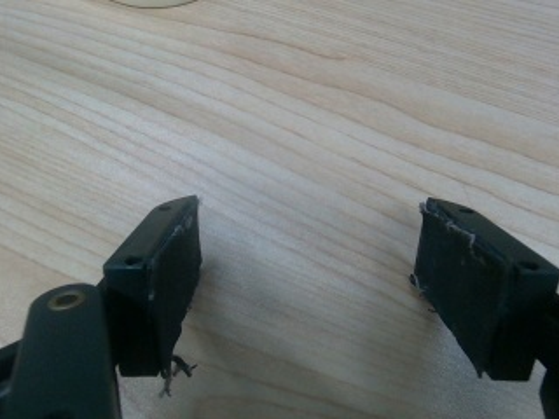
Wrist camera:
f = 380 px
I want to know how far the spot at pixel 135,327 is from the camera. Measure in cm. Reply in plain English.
Looks like 6.5 centimeters.
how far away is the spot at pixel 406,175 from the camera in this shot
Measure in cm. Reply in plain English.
Depth: 12.5 centimeters.
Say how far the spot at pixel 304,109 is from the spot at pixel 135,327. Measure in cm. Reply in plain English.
I'd say 9.8 centimeters.
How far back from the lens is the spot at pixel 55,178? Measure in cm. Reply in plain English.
Depth: 12.1 centimeters.
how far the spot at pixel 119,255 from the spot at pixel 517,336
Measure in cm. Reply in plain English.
Around 7.0 centimeters, point to point.
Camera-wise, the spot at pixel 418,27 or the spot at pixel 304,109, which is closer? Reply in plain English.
The spot at pixel 304,109.
